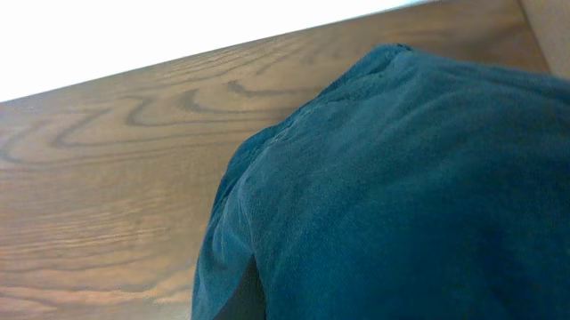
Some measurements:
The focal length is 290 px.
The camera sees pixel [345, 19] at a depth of 0.413 m.
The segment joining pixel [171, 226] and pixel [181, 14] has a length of 0.281 m.
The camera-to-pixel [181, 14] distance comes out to 0.381 m.
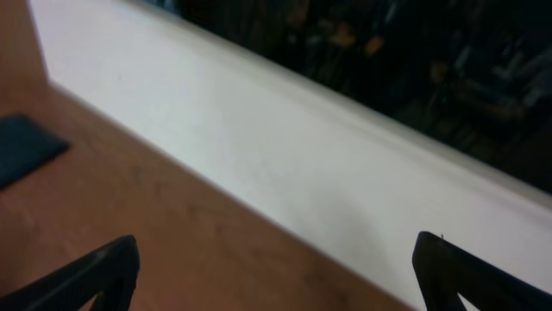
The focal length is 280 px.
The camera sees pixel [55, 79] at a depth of 0.947 m.
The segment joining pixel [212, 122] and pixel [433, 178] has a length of 0.495 m.
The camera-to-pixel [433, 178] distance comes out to 0.505 m.
